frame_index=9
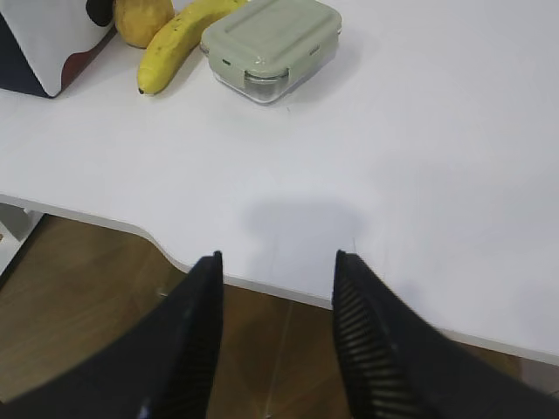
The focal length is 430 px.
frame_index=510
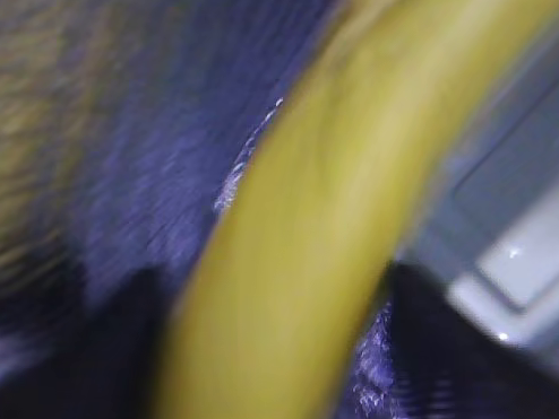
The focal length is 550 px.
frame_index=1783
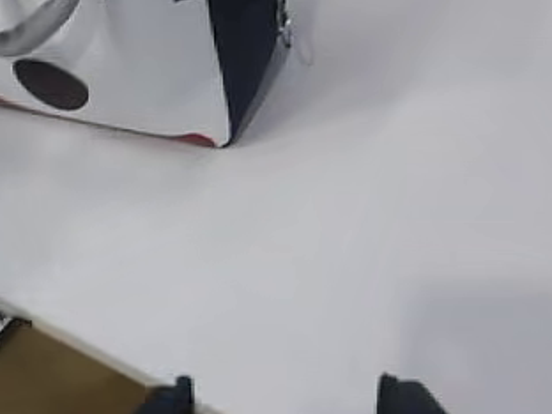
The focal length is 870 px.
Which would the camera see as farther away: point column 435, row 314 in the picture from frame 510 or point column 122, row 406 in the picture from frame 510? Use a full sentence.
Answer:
Of point column 435, row 314 in the picture from frame 510 and point column 122, row 406 in the picture from frame 510, the more distant from the viewpoint is point column 435, row 314 in the picture from frame 510.
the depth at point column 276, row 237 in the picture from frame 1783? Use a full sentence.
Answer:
The picture puts point column 276, row 237 in the picture from frame 1783 at a depth of 21.5 inches.
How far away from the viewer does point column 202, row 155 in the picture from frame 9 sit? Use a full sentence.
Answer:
The depth of point column 202, row 155 in the picture from frame 9 is 16.1 inches.
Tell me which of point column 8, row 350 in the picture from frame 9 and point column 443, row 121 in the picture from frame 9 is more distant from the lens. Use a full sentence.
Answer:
Between point column 443, row 121 in the picture from frame 9 and point column 8, row 350 in the picture from frame 9, the one that lies farther from the camera is point column 8, row 350 in the picture from frame 9.
